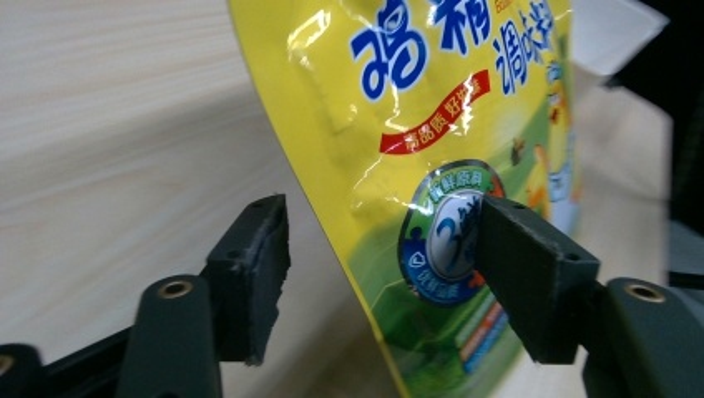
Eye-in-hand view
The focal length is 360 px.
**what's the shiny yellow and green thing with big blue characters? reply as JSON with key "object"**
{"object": "chicken bouillon seasoning packet"}

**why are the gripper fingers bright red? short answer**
they aren't, they're black

**am i right that pixel (374, 342) is further from camera than pixel (525, 247)**
yep

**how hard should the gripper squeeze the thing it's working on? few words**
gently, it's a soft packet

